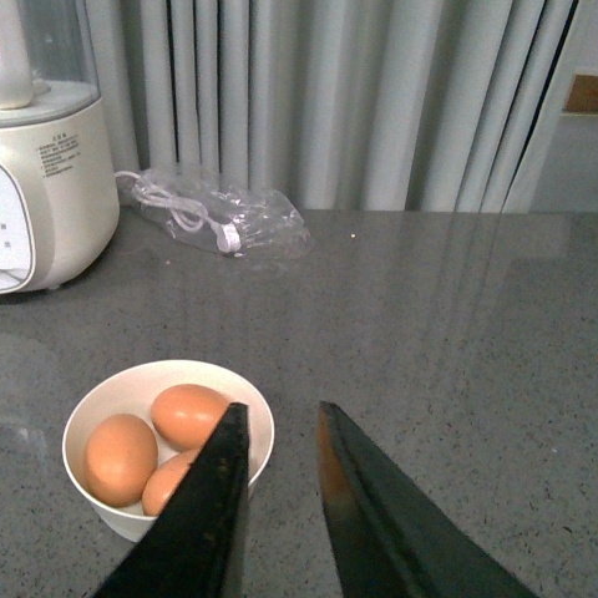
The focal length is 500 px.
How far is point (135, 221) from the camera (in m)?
0.663
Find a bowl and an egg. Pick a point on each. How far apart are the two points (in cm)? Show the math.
Bowl: pixel (132, 389), depth ≈ 32.6 cm
Egg: pixel (121, 460), depth ≈ 27.3 cm
Difference in the image plane ≈ 3.1 cm
Depth difference = 32.6 - 27.3 = 5.3 cm
Straight-line distance = √(difference in the image plane² + depth difference²) = √(3.1² + 5.3²) = 6.1 cm
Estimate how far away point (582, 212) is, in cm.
69.2
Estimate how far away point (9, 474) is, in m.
0.314
